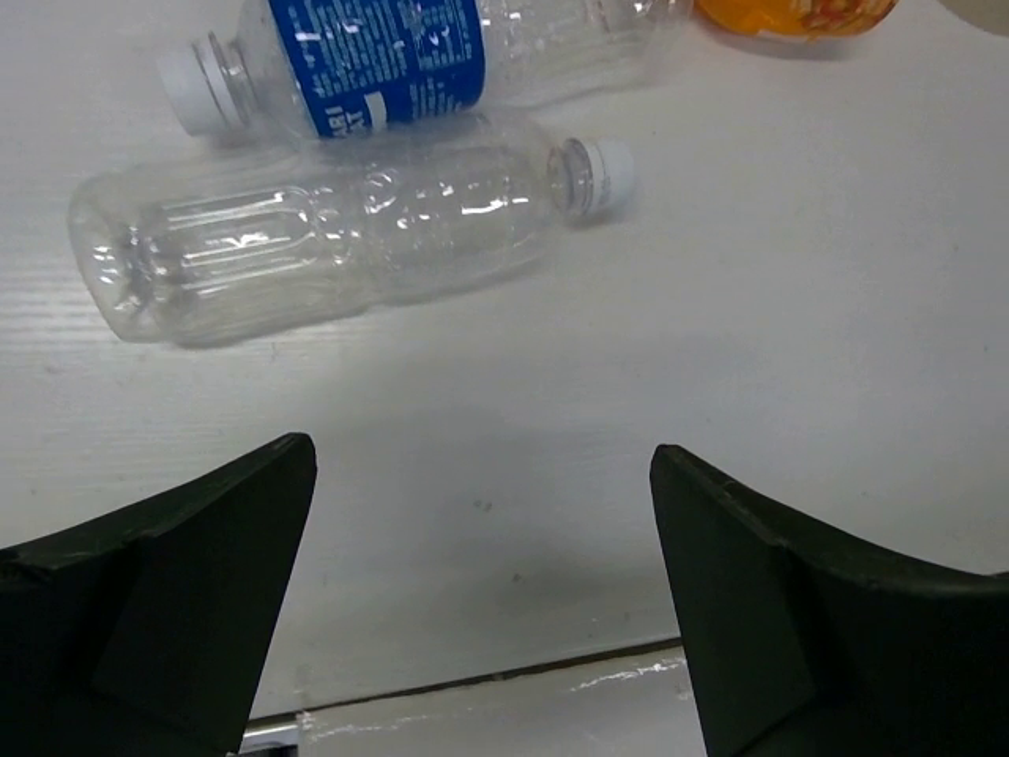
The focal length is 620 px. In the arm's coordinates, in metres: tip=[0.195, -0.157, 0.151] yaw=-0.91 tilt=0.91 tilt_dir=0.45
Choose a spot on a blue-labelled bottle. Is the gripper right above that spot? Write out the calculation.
Blue-labelled bottle: pixel (379, 63)
Where the gripper would land: (413, 420)
Offset right in the image ≈ -0.021 m
Offset up in the image ≈ 0.128 m
Image right, in the arm's axes = (cos(yaw), sin(yaw)) = (cos(-0.91), sin(-0.91)) = (0.614, -0.790)
Image up, in the arm's axes = (-sin(yaw), cos(yaw)) = (0.790, 0.614)
Move = offset right · image right + offset up · image up = -0.021 · (0.614, -0.790) + 0.128 · (0.790, 0.614) = (0.088, 0.095) m
Goal = tip + move = (0.195, -0.157) + (0.088, 0.095) = (0.283, -0.062) m
Length of the move = √(0.088² + 0.095²) = 0.129 m
Lined up (within 0.02 m)? 0.129 ≥ 0.02, so no
